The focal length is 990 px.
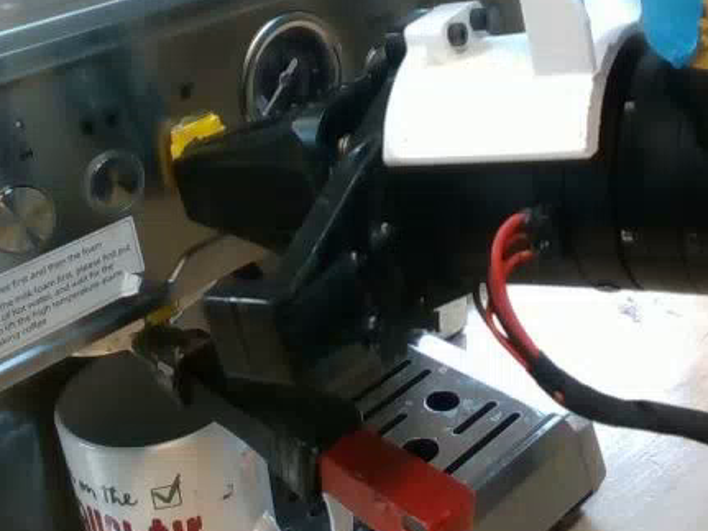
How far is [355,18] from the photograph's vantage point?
1.164ft

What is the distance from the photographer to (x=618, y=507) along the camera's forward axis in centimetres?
53.6

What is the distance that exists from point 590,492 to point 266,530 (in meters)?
0.195

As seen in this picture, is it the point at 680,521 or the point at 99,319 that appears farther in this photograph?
the point at 680,521

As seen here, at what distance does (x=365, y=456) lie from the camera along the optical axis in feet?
0.977

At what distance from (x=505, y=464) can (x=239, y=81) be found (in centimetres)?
25.7

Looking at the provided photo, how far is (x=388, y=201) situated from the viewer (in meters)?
0.255

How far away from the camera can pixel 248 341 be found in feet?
0.762

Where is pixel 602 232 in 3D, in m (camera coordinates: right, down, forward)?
(0.058, -0.008, 0.231)

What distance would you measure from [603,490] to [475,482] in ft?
0.342

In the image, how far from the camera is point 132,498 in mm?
394

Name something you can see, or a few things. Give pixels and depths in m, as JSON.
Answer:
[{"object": "white mug", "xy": [142, 523], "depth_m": 0.399}, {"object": "steel espresso machine", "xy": [43, 30], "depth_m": 0.273}, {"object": "light wooden tabletop", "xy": [684, 523], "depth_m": 0.522}]

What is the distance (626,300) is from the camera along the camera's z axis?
2.341ft

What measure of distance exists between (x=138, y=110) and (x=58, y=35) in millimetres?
34

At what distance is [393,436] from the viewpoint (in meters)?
0.519

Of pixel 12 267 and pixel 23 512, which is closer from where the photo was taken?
pixel 23 512

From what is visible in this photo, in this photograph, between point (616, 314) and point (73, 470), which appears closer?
point (73, 470)

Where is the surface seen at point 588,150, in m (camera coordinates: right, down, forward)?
(0.052, -0.026, 0.221)
